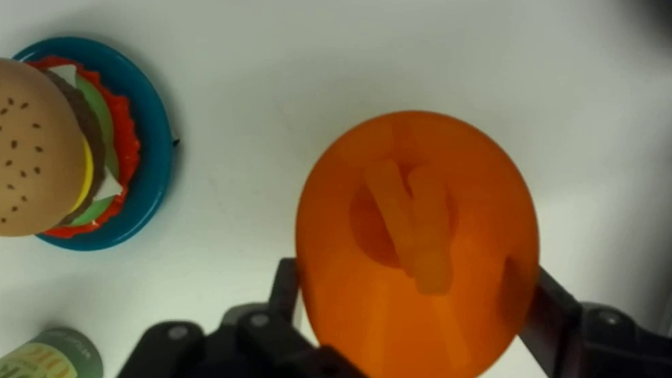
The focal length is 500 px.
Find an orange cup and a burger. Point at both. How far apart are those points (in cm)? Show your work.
Orange cup: at (418, 220), depth ≈ 14.2 cm
Burger: at (26, 144), depth ≈ 17.8 cm
Difference across the image ≈ 13.5 cm
Depth difference = 17.8 - 14.2 = 3.6 cm
Distance = sqrt(difference across the image^2 + depth difference^2) = sqrt(13.5^2 + 3.6^2) = 14.0 cm
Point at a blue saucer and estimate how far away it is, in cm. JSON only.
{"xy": [123, 78], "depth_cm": 22.2}
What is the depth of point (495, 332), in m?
0.145
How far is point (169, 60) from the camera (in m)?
0.228
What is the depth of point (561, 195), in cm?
21.3
